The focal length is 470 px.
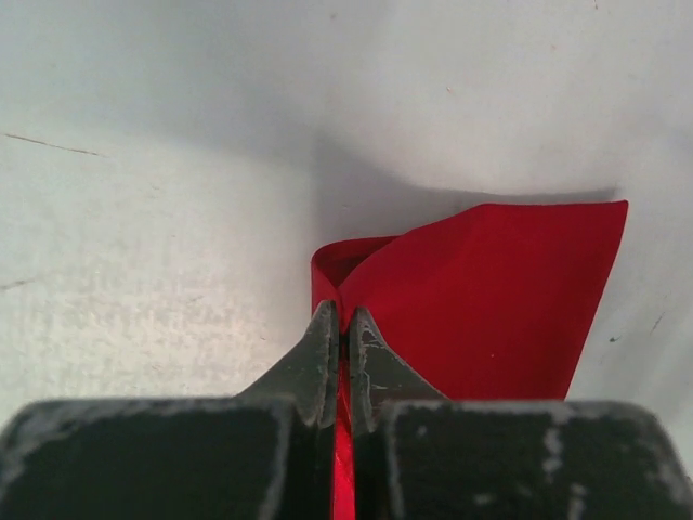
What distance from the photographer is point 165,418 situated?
0.034m

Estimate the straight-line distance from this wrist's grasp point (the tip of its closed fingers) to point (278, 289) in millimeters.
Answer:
61

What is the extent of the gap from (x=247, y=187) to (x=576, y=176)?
17.6 centimetres

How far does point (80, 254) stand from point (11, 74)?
0.059 meters

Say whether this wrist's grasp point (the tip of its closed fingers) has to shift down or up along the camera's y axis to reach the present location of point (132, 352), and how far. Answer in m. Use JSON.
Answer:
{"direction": "down", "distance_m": 0.019}

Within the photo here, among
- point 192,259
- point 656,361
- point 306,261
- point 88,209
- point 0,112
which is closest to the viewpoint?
point 0,112

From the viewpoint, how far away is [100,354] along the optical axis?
18.3cm

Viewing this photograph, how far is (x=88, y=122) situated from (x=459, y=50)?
0.140 metres

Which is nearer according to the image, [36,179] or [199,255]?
[36,179]

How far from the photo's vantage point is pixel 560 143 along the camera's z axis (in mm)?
232

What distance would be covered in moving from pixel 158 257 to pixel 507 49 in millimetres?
166

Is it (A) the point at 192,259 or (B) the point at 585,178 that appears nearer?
(A) the point at 192,259

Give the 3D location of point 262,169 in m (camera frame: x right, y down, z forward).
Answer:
(-0.032, -0.034, 0.177)

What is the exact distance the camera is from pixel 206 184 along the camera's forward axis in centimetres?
17.1

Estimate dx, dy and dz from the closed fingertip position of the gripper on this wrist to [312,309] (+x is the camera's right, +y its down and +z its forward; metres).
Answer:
(-0.016, 0.003, 0.057)

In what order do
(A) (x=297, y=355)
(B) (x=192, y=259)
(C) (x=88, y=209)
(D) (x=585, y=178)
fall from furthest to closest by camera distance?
1. (D) (x=585, y=178)
2. (B) (x=192, y=259)
3. (C) (x=88, y=209)
4. (A) (x=297, y=355)

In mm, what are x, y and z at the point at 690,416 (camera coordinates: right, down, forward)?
(351, 160, 464)

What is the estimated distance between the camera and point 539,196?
0.242 m

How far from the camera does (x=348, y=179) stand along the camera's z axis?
193 mm

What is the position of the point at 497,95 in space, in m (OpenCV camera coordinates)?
(0.067, -0.073, 0.204)

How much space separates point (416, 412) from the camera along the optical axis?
34 mm

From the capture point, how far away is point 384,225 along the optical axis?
21.1cm

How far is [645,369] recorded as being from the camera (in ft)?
1.243

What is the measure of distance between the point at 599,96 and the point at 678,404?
14.26 inches

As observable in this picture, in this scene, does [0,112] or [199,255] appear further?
[199,255]

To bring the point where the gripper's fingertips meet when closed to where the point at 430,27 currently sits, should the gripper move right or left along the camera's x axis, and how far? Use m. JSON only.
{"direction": "right", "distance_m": 0.032}

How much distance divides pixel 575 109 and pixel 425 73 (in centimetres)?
9.0
